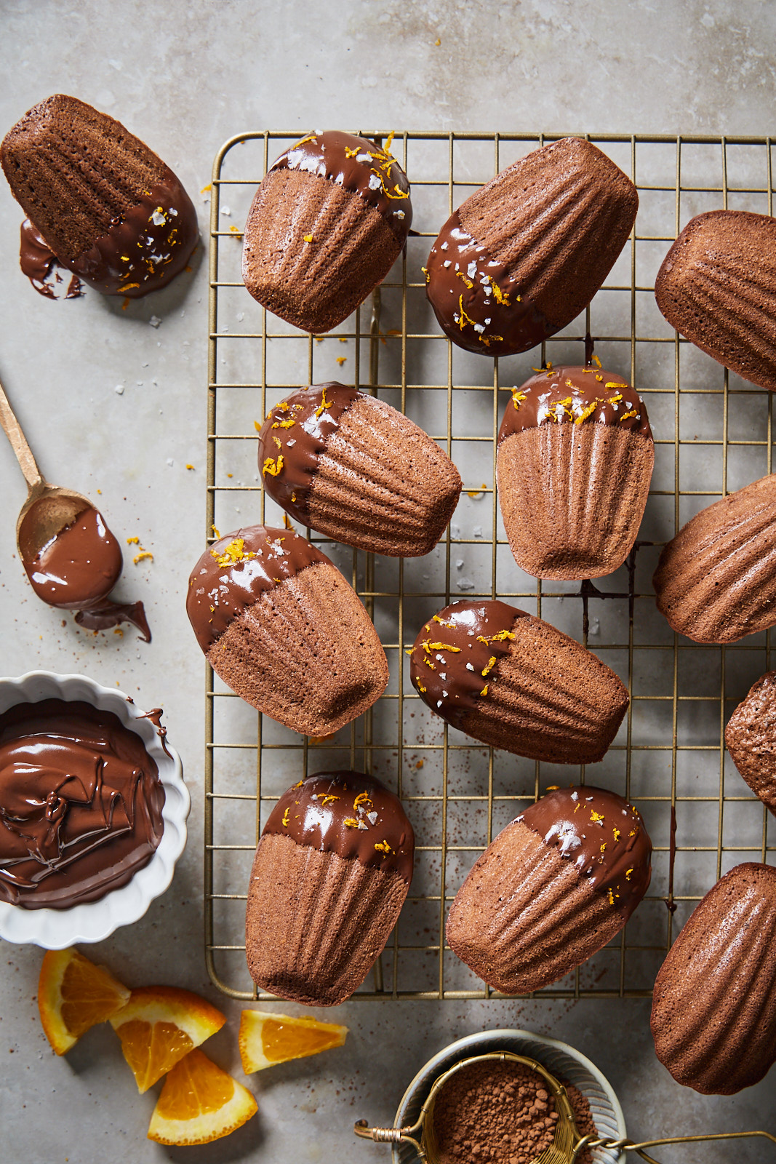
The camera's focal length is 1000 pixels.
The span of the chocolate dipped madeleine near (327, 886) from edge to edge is 4.6 cm.
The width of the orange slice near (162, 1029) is 3.4 cm.
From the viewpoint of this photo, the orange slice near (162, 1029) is 34.3 cm away.
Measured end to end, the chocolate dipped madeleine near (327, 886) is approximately 7.2 cm.
